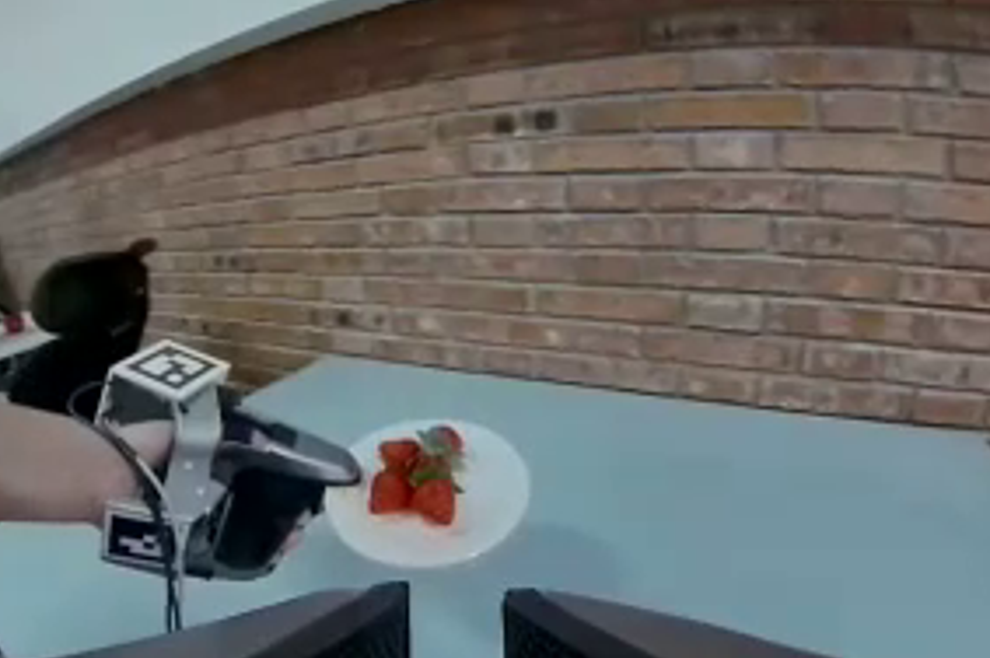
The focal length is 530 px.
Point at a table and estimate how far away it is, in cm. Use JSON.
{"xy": [806, 554], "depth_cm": 45.3}
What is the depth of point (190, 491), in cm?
31.0
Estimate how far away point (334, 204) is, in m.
1.021
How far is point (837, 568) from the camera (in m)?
0.427
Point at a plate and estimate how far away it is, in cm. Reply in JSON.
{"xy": [498, 477], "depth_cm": 40.5}
